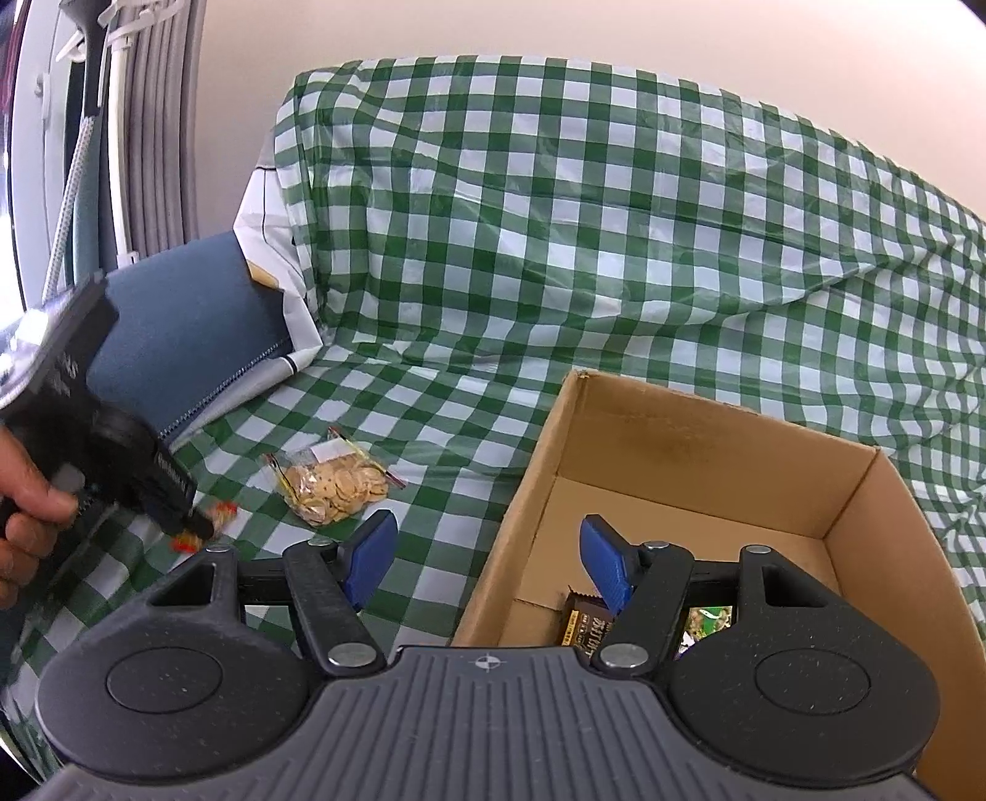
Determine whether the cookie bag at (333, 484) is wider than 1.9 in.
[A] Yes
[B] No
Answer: A
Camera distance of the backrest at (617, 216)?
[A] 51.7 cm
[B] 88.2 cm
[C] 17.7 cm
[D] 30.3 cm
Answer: A
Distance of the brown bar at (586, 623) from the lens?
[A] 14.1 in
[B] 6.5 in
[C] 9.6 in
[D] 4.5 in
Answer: C
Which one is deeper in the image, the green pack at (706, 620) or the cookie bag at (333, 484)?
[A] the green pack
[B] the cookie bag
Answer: B
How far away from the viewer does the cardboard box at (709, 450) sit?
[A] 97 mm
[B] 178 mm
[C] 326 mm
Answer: C
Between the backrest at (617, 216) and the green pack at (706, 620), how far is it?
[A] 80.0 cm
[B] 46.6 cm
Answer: B
